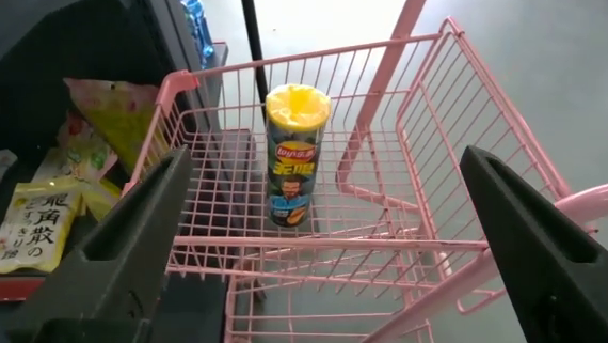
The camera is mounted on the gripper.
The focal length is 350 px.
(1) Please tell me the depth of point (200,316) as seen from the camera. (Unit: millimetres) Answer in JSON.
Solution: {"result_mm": 744}
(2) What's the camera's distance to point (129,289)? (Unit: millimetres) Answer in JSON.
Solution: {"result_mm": 77}
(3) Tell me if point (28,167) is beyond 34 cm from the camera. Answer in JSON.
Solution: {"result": true}
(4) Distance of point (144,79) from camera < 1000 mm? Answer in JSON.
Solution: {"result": true}
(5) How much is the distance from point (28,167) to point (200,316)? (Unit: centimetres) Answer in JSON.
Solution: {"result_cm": 43.7}
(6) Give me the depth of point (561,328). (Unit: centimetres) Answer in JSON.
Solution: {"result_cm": 7.4}
